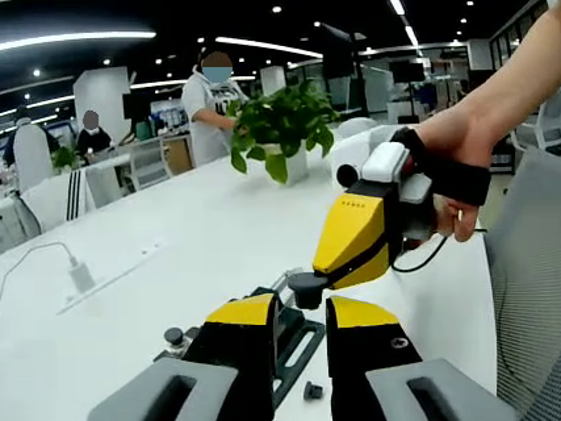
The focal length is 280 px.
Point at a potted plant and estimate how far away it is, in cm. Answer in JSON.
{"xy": [281, 125], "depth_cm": 76.4}
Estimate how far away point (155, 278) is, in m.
0.415
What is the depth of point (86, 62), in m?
3.775
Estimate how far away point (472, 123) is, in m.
0.218
